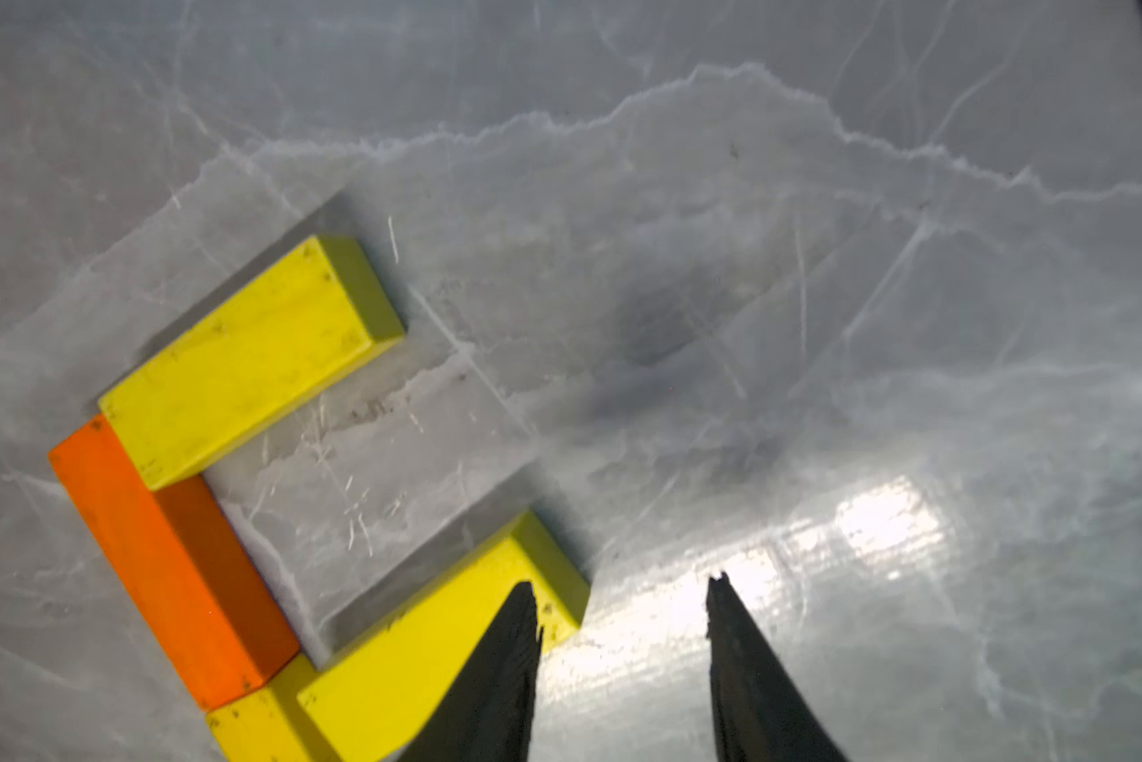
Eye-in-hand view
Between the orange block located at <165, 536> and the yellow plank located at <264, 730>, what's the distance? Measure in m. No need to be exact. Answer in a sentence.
As the crow flies, the orange block located at <165, 536> to the yellow plank located at <264, 730> is 0.06 m.

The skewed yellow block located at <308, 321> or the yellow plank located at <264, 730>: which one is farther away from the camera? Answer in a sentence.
In terms of distance to the camera, between the skewed yellow block located at <308, 321> and the yellow plank located at <264, 730> the larger belongs to the yellow plank.

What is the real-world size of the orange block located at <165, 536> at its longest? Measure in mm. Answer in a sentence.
End to end, the orange block located at <165, 536> spans about 89 mm.

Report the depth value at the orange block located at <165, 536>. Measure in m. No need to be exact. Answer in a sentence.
The orange block located at <165, 536> has a depth from the camera of 0.13 m.

